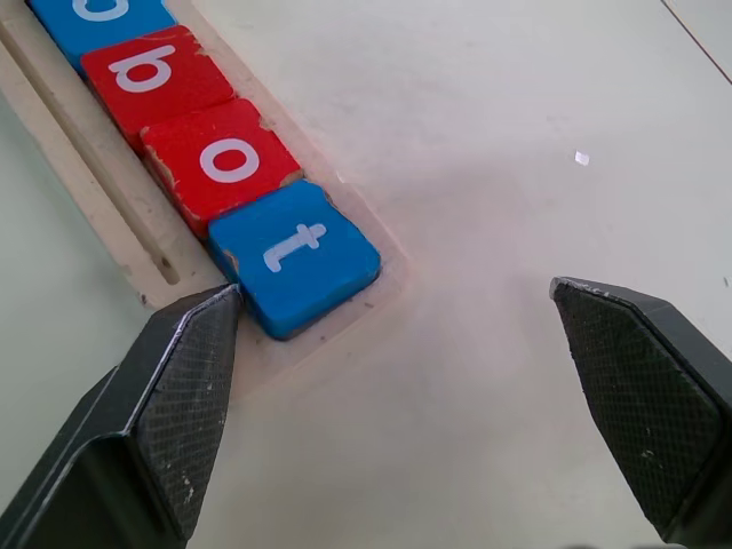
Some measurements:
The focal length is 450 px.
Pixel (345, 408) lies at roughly 11cm from the camera.
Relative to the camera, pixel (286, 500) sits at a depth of 9cm.
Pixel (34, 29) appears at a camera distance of 13cm.
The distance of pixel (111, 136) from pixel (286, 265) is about 6cm.
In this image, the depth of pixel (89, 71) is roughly 12cm.
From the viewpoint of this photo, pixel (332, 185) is 13cm away.
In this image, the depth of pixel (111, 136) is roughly 12cm.
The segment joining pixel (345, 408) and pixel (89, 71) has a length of 11cm.
